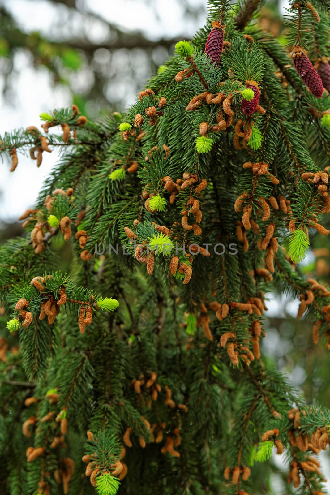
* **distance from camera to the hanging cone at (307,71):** 24.9 inches.
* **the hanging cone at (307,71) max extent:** 2.1 inches.
